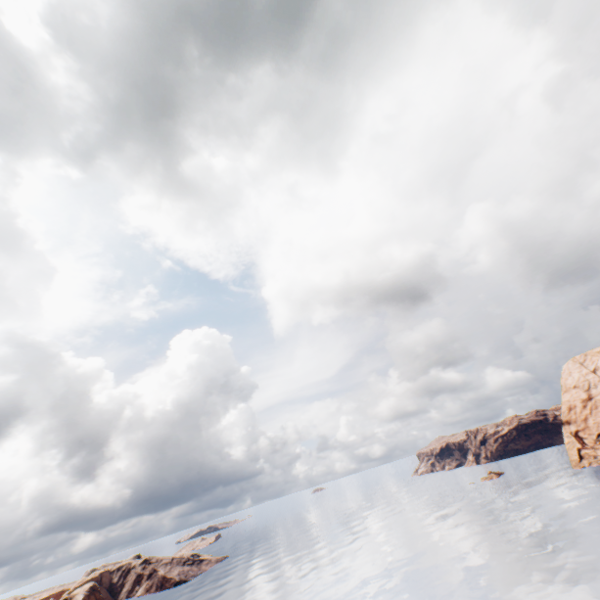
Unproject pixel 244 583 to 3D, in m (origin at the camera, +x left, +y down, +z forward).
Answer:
(14.12, 71.62, 79.30)

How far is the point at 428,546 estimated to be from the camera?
64.1 meters

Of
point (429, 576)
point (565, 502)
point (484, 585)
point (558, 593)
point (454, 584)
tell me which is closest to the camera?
point (558, 593)

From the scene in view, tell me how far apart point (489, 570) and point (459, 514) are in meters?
38.4

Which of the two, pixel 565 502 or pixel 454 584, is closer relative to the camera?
pixel 454 584

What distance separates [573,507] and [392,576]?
122 ft

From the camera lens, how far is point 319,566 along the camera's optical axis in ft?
243

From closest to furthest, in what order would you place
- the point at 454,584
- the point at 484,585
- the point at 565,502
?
the point at 484,585
the point at 454,584
the point at 565,502

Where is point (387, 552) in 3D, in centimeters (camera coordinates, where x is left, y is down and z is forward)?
(-1886, 5490, 6853)

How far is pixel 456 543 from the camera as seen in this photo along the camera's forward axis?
199ft

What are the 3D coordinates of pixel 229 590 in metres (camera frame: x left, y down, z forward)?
(17.44, 71.78, 77.59)

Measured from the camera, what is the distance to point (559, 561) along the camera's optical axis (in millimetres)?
42786

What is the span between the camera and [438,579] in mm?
48471

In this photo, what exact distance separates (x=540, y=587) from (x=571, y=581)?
3386 millimetres

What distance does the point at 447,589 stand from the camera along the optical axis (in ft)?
147

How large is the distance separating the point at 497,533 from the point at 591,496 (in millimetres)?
21659

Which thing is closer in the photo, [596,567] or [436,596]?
[596,567]

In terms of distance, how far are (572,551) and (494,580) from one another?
1193cm

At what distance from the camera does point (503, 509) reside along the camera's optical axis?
72.5m

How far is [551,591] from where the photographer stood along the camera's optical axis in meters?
36.8

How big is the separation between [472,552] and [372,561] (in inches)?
849

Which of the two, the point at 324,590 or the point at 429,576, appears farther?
the point at 324,590

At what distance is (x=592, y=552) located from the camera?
42341 millimetres
